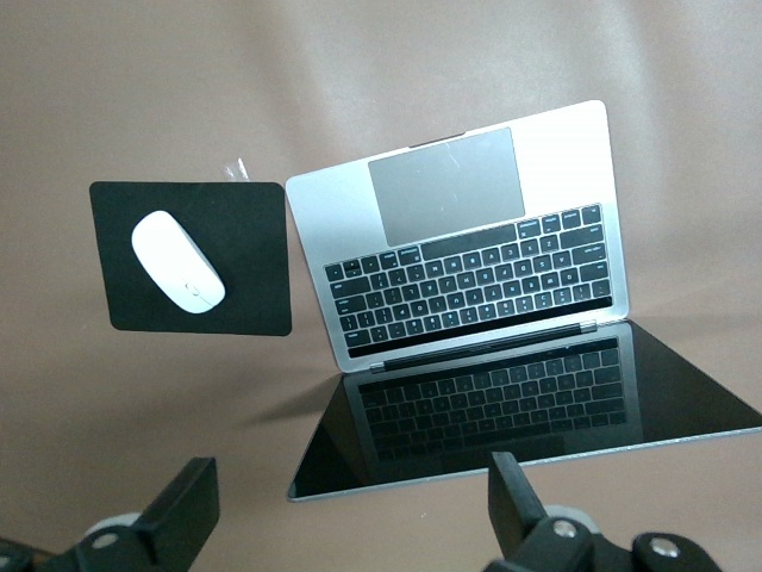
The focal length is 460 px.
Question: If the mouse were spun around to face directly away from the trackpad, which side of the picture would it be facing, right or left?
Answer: Left.

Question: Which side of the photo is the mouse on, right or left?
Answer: Left.

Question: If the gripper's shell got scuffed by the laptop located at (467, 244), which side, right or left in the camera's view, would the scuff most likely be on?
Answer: Right.

